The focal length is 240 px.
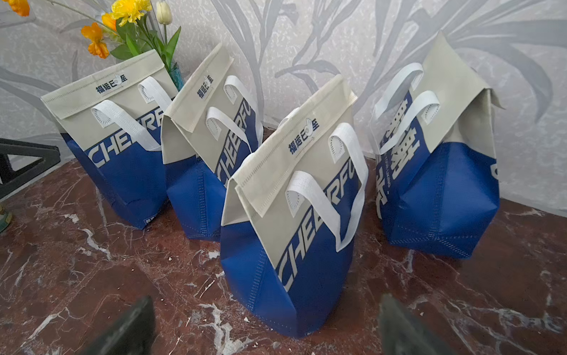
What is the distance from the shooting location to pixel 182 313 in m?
0.362

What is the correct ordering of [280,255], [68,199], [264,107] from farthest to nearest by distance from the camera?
[264,107]
[68,199]
[280,255]

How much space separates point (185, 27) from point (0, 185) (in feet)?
2.041

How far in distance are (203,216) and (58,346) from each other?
0.265 metres

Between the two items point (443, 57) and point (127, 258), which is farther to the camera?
point (127, 258)

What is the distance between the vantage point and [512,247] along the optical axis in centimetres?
42.5

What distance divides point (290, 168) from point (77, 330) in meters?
0.408

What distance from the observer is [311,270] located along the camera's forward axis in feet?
0.852

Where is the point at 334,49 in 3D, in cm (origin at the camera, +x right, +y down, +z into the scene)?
(10.9, -26.1, 52.8)

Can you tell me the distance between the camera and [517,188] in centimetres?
51.0

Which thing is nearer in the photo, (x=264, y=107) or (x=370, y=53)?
(x=370, y=53)

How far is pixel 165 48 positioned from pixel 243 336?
1.849 ft

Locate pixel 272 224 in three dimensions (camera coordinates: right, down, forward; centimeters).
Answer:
(-1.0, 3.7, 20.6)

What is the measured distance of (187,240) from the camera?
1.467ft

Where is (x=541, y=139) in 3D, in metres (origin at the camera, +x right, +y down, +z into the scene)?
(0.439, -0.062, 0.448)

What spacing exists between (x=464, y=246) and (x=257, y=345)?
1.077ft

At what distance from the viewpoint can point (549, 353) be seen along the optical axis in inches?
13.01

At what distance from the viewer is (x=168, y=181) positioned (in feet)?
1.093

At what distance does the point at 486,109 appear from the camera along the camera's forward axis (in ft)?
0.838

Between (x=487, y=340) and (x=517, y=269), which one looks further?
(x=517, y=269)

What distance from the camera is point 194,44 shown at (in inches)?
28.08

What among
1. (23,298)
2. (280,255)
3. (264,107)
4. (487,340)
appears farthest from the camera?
(264,107)

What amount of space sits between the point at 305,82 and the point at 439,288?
0.473 metres
